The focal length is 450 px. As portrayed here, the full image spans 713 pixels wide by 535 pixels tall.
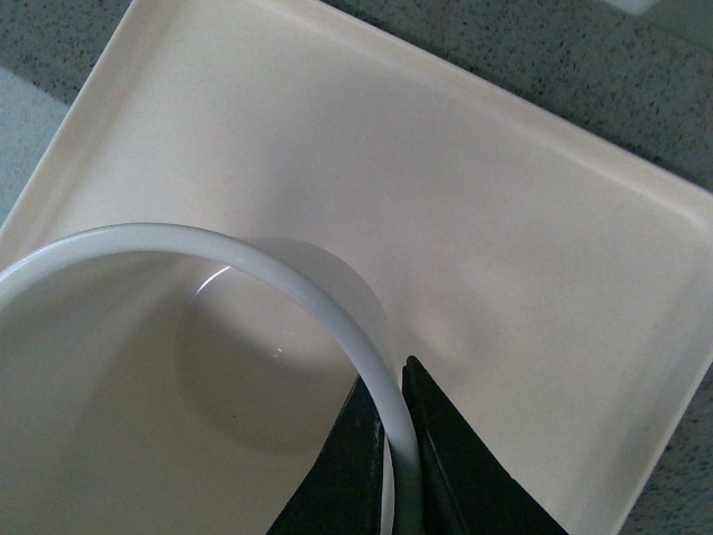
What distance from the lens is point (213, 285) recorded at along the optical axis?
0.173m

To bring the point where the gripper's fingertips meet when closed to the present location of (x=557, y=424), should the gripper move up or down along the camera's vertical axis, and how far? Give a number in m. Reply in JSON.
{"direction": "down", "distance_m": 0.045}

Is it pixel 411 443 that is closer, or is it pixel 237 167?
pixel 411 443

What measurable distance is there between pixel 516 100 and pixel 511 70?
0.020 metres

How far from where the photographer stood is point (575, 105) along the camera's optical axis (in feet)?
0.684

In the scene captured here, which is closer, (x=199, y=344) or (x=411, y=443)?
(x=411, y=443)

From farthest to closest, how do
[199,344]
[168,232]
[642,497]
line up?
[642,497]
[199,344]
[168,232]

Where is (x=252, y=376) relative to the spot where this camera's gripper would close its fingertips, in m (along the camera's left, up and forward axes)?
(0.048, -0.018, 0.071)

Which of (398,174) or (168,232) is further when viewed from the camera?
(398,174)

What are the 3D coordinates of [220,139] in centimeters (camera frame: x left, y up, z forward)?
(6.7, 6.5, 21.8)

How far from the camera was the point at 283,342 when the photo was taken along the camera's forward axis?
173mm

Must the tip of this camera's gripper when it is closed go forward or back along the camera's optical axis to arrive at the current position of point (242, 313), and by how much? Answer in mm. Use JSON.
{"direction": "forward", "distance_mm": 72}

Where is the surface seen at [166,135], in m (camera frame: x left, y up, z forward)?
(0.095, 0.068, 0.219)

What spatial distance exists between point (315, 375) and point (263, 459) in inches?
1.44

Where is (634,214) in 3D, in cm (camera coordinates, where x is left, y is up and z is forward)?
(-12.7, 2.7, 20.2)

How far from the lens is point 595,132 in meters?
0.207

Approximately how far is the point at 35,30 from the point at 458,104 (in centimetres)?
22.3

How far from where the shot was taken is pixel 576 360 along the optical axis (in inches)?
7.81

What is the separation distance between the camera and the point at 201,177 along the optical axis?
0.710 feet

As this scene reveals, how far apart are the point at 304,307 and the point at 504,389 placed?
15.5 centimetres

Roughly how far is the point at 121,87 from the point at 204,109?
0.044 m

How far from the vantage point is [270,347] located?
173 millimetres

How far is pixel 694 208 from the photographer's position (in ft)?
0.636

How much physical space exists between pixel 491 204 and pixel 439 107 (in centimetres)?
5.3

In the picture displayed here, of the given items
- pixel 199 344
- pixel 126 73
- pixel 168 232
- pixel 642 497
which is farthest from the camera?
pixel 126 73

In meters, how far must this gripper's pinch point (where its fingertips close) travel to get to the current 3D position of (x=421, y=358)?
0.105

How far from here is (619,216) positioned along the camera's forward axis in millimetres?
202
